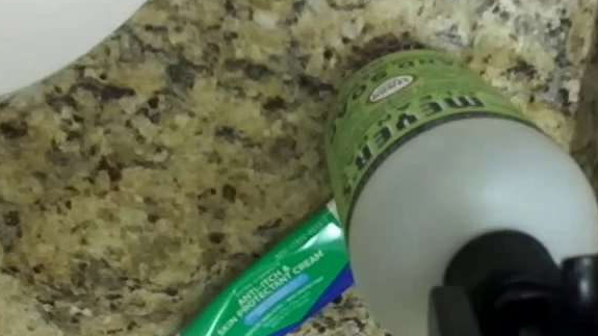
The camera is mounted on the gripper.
The surface at 439,206 from the surface at 502,244, distance?
Answer: Best guess: 0.018 m.
How far into the scene is the surface at 263,278, counting from the camera?
Answer: It's 0.302 m away.
Report the point-to-point distance between the surface at 460,320 and the surface at 259,278.
Answer: 0.165 m or so.
